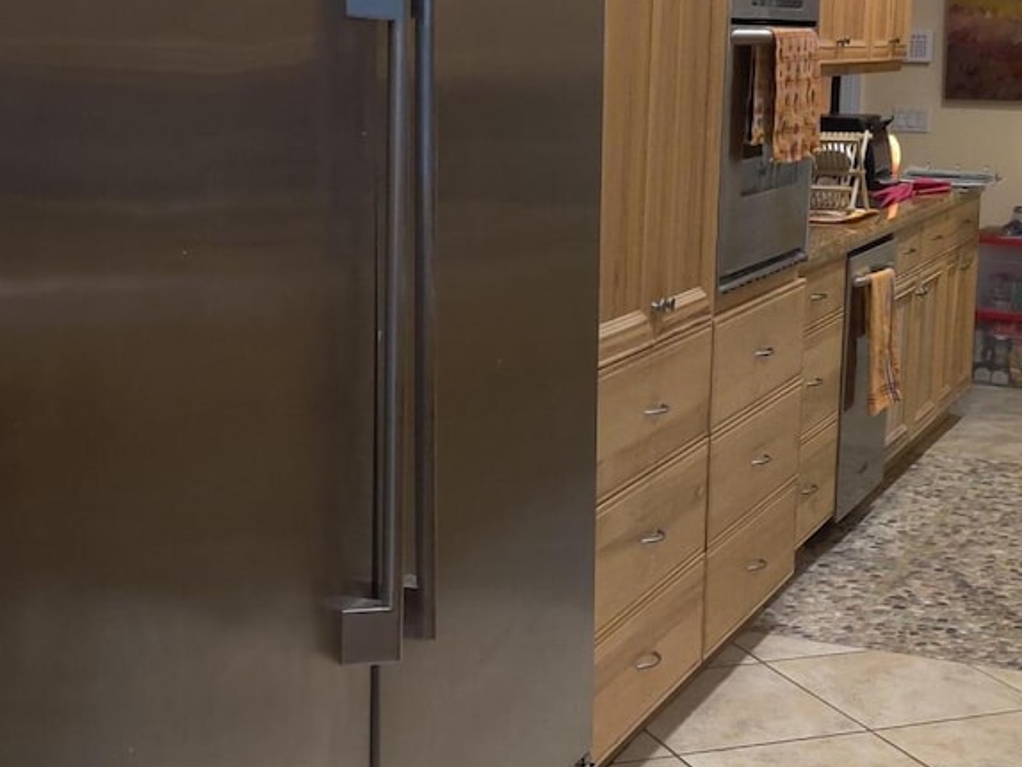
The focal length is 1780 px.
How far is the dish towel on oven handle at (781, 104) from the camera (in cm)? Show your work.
Edge pixels: (788, 27), (785, 165)
Real size ≈ 28.2 cm
Apparent size = √((788 - 785)² + (165 - 27)²) = 138 px
Distance from the camera = focal length × real size / apparent size = 1780 × 28.2 / 138 = 363.7 cm
